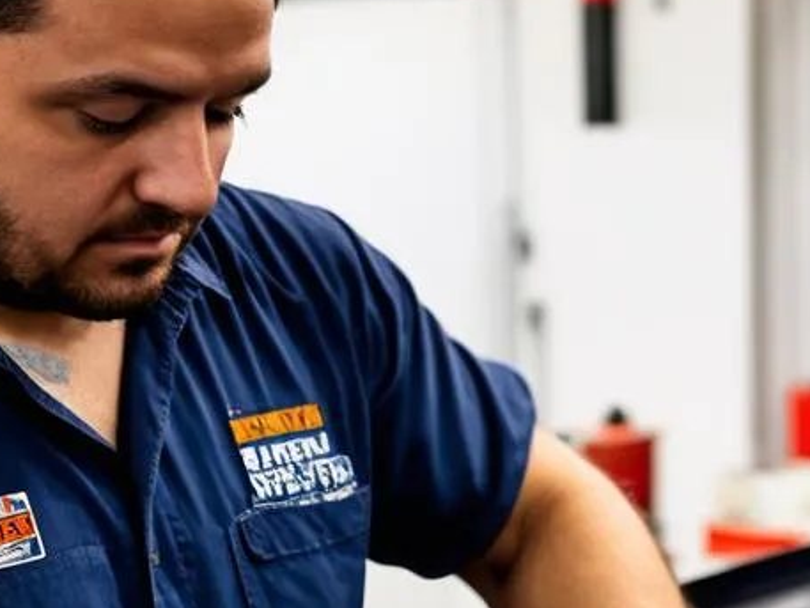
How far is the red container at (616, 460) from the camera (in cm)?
408.2
